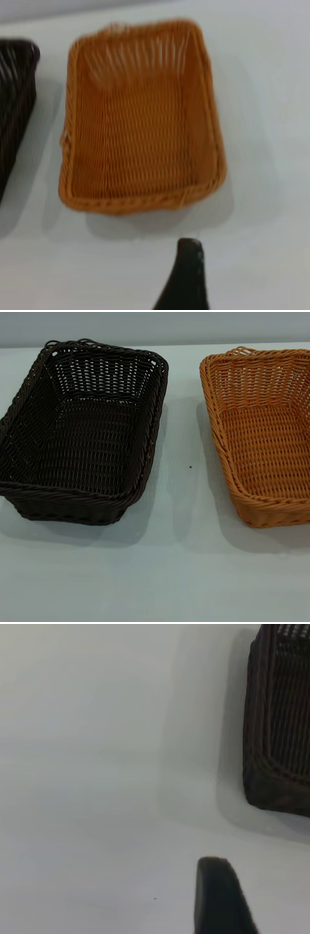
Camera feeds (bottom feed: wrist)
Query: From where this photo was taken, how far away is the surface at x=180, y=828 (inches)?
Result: Roughly 20.8 in.
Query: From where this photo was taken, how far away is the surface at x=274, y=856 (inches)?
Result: Roughly 20.9 in.
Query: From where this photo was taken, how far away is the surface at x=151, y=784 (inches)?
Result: Roughly 21.6 in.
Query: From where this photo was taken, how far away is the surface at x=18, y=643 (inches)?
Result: Roughly 24.2 in.
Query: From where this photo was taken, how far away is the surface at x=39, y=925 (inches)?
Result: Roughly 17.9 in.
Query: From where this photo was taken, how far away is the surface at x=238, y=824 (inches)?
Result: Roughly 21.4 in.
